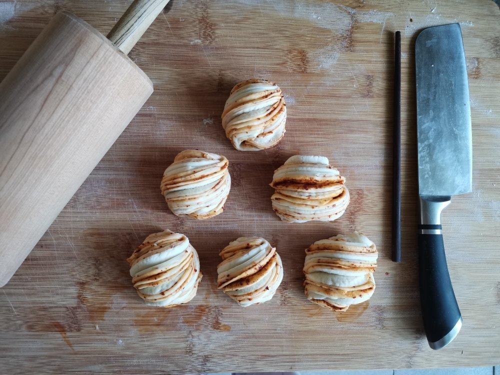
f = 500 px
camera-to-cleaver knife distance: 0.513 metres.
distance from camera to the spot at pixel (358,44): 0.527 metres.
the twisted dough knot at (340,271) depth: 0.481 metres.
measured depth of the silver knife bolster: 0.511 metres.
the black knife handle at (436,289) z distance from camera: 0.502 metres.
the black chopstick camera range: 0.517 metres.
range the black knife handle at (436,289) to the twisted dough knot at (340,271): 0.105 metres.
